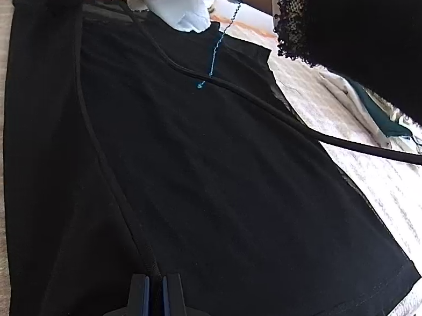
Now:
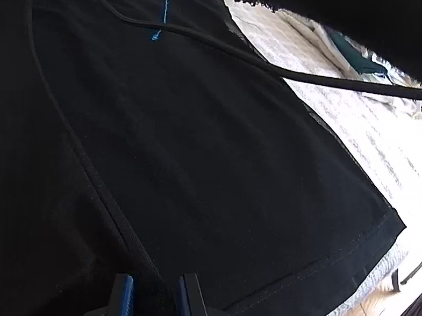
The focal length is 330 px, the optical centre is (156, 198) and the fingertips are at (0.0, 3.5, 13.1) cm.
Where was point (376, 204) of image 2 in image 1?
[395, 256]
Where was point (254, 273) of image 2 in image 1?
[292, 308]
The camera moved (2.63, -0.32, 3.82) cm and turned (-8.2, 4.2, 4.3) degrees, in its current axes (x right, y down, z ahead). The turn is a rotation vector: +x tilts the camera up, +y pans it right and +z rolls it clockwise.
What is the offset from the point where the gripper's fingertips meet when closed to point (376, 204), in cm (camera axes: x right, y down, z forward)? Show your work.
Match in image 1: (395, 256)
Lens distortion: too large to triangulate
Depth ≈ 24.1 cm
Right of the camera ≈ 19.1 cm
Down from the camera ≈ 0.5 cm
From the fingertips = (right, down, depth) − fingertips = (19.1, 0.5, 24.1) − (0.0, 3.5, 13.1) = (19.1, -3.0, 11.0) cm
Between the fingers? no
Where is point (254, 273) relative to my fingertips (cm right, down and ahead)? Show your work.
Match in image 1: (292, 308)
Lens distortion: too large to triangulate
Depth ≈ 16.4 cm
Right of the camera ≈ 5.1 cm
Down from the camera ≈ 3.9 cm
From the fingertips = (right, down, depth) − fingertips = (5.1, 3.9, 16.4) − (0.0, 3.5, 13.1) = (5.1, 0.4, 3.3) cm
Between the fingers? no
